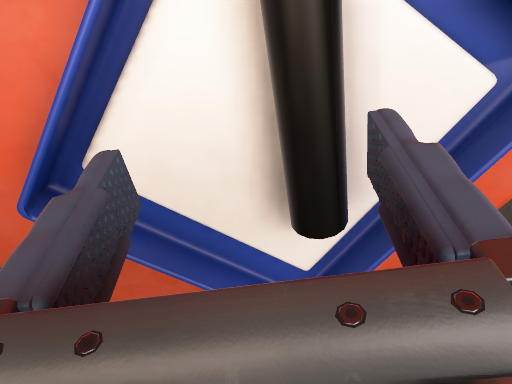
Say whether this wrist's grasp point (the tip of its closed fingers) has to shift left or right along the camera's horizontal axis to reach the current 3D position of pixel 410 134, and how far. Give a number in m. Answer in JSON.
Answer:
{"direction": "right", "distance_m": 0.053}

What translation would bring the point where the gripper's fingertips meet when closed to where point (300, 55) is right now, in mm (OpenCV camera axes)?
(32, -74, 88)

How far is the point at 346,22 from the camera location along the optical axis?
0.913 ft

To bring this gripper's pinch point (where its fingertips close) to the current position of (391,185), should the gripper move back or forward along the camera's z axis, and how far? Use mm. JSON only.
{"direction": "back", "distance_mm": 33}

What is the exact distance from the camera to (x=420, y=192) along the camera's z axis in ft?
0.32

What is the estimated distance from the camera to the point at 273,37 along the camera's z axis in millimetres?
243

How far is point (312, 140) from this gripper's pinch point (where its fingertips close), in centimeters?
13.2

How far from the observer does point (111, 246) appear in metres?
0.13

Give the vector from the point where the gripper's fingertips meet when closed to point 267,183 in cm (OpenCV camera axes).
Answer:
(1.5, 0.4, 20.5)

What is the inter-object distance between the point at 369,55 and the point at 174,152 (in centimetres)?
17.9

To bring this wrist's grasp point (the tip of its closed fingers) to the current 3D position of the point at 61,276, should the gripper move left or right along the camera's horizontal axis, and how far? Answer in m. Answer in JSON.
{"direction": "left", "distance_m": 0.045}

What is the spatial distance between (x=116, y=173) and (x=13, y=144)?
0.27 meters

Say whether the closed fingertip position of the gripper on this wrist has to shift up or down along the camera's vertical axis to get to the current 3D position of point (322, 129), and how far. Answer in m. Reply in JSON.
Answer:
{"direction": "up", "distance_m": 0.032}

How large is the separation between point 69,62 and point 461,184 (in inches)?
10.13

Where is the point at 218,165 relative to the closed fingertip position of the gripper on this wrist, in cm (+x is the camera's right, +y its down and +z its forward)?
(-3.0, -1.2, 19.3)

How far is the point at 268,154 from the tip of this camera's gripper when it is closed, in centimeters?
18.9

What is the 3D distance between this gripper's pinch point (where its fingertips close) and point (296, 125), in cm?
12.7

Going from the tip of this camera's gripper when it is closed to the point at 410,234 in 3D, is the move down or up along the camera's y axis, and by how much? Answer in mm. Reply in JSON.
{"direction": "down", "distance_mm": 24}

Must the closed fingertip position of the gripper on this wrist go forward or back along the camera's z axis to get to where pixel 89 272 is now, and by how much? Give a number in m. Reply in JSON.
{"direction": "back", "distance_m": 0.038}

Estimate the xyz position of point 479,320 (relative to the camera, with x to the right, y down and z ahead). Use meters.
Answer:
(0.033, 0.019, 0.056)
